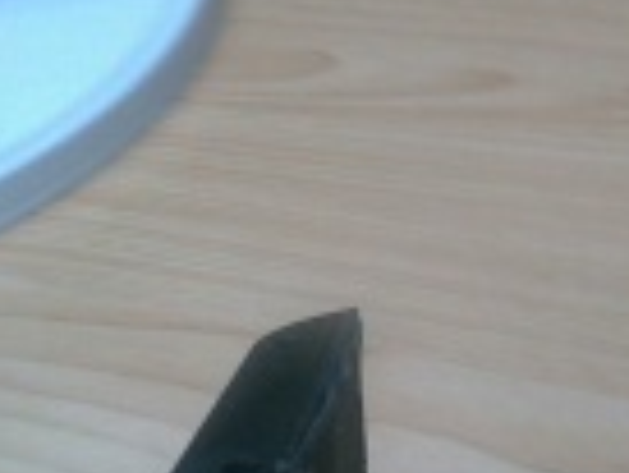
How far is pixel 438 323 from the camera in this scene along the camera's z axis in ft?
0.649

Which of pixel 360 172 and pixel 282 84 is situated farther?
pixel 282 84

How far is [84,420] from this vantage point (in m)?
0.198

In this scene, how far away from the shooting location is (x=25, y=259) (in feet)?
0.779

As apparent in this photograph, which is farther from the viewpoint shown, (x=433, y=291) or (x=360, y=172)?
(x=360, y=172)

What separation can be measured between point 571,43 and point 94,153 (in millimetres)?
124

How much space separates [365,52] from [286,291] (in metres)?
0.089

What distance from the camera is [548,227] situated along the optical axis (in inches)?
8.37

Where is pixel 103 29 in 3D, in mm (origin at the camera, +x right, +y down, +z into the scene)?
(-55, -54, 288)

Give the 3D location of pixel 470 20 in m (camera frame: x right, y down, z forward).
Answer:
(0.044, -0.059, 0.279)

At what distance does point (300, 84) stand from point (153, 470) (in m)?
0.121

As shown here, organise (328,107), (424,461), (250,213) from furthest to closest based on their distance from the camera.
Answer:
1. (328,107)
2. (250,213)
3. (424,461)

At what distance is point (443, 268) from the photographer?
0.209 m

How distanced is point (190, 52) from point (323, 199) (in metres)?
0.072

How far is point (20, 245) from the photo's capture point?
0.792ft

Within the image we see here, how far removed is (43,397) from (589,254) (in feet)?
0.372

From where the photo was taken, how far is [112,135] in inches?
10.17

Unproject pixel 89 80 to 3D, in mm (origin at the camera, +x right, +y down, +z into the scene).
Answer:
(-55, -38, 268)

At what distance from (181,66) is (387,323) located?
4.33 inches

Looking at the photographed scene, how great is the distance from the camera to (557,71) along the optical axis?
0.255 metres

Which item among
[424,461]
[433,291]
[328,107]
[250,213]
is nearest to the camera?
[424,461]

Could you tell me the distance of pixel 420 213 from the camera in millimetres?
224

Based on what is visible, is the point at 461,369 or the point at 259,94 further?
the point at 259,94
